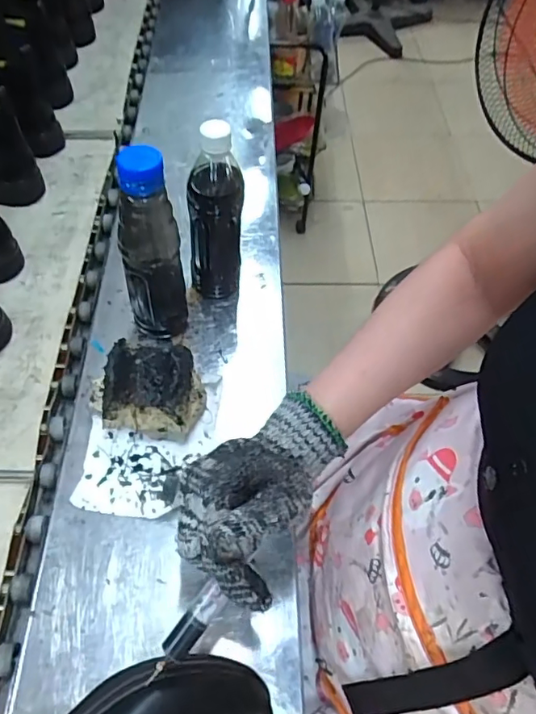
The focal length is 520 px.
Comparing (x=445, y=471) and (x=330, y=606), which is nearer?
(x=445, y=471)

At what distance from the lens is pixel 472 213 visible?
5.879 ft

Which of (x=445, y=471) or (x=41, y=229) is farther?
(x=41, y=229)

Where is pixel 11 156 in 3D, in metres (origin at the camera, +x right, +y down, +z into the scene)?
(-0.382, -0.300, 0.746)

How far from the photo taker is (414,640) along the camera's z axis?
34.7 cm

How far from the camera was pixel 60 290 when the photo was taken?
67.0 centimetres

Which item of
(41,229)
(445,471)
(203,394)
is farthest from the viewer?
(41,229)

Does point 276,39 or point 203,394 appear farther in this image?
point 276,39

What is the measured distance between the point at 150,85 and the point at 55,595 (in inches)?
33.18

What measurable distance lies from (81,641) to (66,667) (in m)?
0.021

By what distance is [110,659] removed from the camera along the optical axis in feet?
1.365

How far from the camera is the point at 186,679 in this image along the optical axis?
0.357 metres

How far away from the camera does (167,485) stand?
0.502 meters

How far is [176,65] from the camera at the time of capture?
100.6 cm

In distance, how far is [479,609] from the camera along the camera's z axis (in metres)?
0.318

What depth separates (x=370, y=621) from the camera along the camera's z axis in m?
0.388

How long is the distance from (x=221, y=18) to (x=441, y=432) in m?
1.091

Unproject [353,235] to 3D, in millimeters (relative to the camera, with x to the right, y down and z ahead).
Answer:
(273, -395, 1720)

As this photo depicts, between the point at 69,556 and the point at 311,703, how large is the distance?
0.253 metres

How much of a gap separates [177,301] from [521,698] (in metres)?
0.438

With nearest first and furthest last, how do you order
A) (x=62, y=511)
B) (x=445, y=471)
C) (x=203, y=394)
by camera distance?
1. (x=445, y=471)
2. (x=62, y=511)
3. (x=203, y=394)

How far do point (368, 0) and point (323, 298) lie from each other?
5.222ft

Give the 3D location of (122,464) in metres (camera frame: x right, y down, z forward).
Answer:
(-0.145, 0.106, 0.507)
